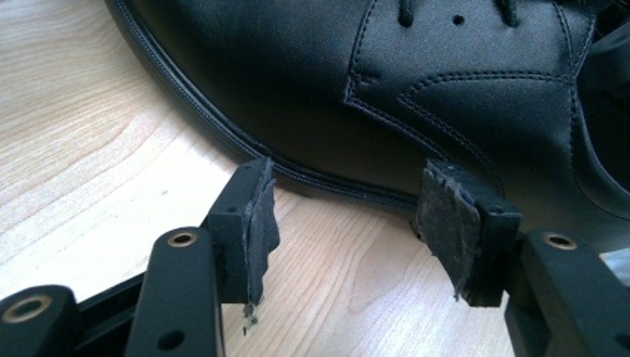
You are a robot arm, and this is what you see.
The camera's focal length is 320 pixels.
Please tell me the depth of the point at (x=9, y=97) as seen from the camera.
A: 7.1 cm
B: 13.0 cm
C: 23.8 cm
B
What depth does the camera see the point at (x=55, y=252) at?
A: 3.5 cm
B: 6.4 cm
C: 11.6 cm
C
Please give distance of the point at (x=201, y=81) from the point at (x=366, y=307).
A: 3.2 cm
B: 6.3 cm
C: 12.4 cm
C
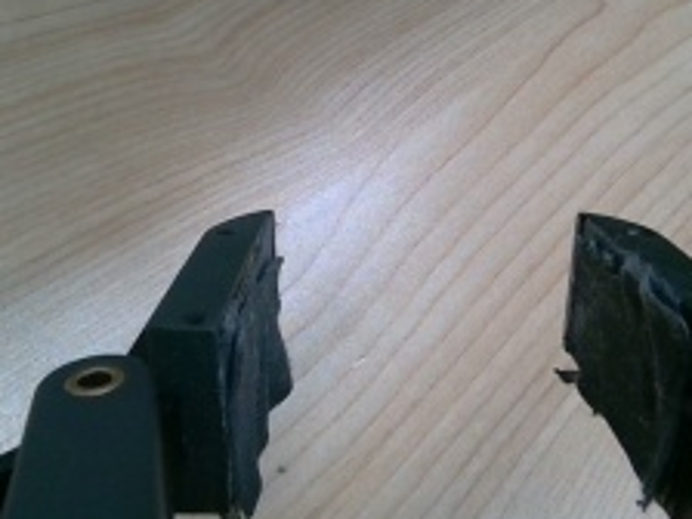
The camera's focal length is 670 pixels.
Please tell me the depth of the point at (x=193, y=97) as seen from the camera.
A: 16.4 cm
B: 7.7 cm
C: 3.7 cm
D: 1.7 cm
A
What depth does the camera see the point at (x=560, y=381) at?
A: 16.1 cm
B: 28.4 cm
A
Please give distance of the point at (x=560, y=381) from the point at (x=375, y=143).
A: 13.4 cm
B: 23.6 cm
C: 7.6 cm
C
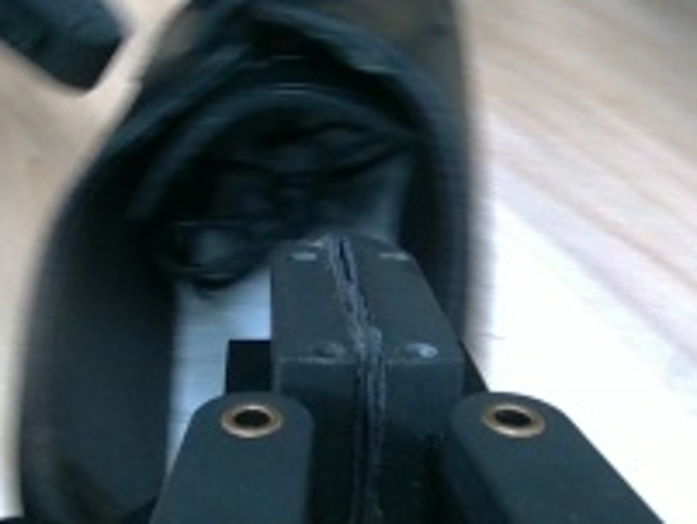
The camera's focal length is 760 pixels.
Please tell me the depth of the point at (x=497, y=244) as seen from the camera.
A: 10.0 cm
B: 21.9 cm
B
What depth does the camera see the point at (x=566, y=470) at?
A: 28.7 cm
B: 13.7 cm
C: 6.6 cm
C
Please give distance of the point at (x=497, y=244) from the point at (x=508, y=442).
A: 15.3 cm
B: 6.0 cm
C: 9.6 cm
A
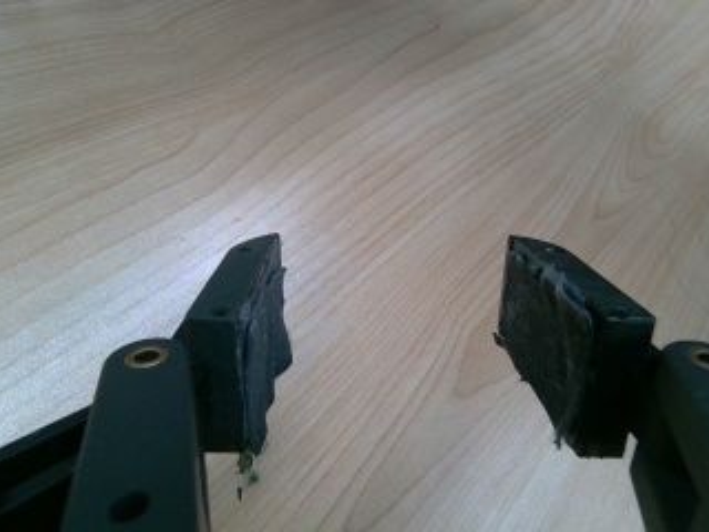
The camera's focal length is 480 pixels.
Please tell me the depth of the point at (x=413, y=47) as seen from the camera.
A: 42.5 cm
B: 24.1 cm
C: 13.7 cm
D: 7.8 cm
B
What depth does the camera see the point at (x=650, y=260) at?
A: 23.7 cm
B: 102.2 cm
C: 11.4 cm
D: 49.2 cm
A
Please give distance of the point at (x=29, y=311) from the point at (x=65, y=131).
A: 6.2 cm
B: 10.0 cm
A
